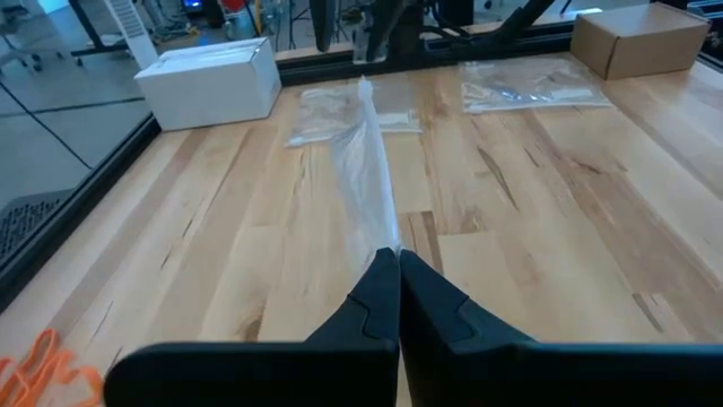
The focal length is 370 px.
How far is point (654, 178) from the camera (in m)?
0.31
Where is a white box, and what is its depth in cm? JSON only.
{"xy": [209, 85], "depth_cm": 47.0}
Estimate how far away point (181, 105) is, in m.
0.49
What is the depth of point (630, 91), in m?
0.43
